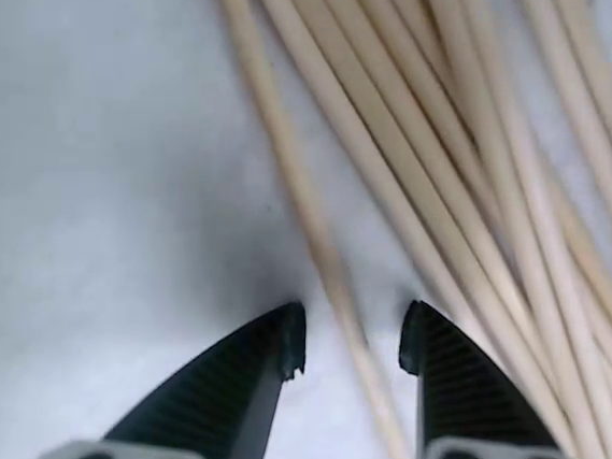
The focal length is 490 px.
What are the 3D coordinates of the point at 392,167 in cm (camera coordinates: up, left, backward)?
(1.8, -2.5, -13.9)

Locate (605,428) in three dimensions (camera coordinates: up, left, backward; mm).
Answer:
(-64, -96, -156)

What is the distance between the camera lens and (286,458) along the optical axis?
0.16 m

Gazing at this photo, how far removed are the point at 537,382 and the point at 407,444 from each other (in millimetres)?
47

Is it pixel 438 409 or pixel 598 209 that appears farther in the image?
pixel 598 209

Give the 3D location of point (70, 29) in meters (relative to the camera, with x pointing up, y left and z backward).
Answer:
(0.046, 0.054, -0.114)

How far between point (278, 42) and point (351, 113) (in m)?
0.03

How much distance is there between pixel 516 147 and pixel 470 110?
0.02 m

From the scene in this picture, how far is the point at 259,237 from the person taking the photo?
0.14m

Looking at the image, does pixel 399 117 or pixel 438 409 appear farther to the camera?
pixel 399 117

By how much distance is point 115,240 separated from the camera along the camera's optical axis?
5.14 inches

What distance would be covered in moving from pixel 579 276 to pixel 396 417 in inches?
2.89

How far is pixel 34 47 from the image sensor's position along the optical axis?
0.372ft

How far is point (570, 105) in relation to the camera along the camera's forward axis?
14.0 cm

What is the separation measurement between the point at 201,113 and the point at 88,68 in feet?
0.09

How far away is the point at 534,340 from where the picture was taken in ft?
0.49

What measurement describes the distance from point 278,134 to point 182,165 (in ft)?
0.09

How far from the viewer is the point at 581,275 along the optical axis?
0.15m

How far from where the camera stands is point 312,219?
0.451 ft

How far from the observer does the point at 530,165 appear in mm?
140

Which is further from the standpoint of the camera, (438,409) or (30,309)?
(30,309)
